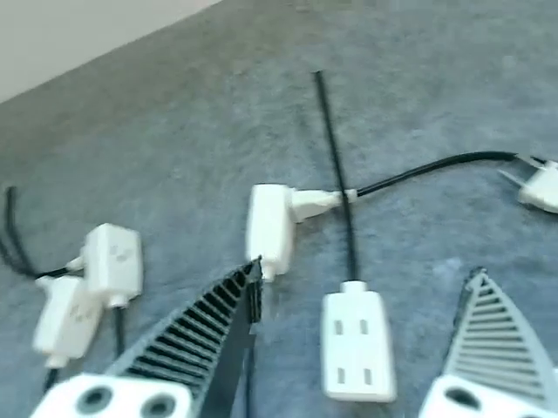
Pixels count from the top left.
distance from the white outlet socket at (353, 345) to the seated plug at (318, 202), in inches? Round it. ~4 in
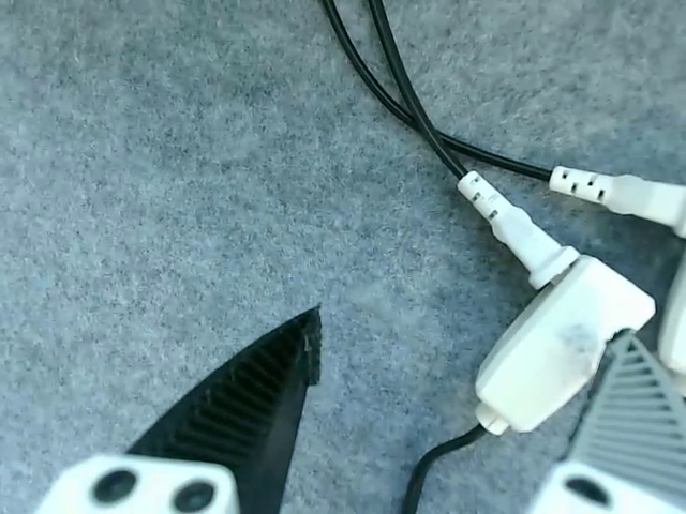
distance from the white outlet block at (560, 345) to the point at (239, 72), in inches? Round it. ~6 in
